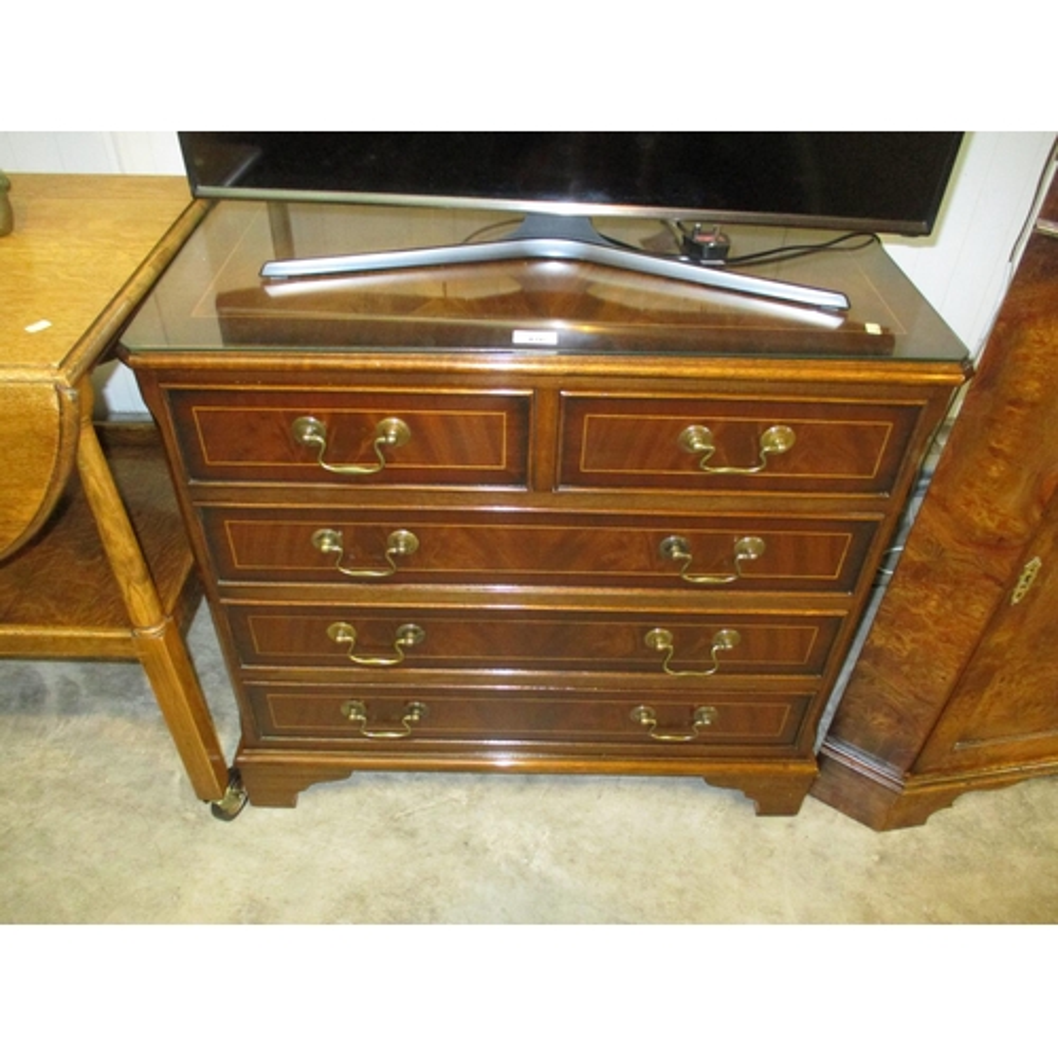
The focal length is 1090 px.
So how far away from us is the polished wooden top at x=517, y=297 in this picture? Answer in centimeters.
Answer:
102
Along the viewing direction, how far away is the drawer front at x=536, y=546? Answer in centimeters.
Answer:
108
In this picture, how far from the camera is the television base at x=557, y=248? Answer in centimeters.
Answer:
107
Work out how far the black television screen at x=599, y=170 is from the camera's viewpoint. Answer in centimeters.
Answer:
104
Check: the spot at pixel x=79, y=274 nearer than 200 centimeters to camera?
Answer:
Yep.
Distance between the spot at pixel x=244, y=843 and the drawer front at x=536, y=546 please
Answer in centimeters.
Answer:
55
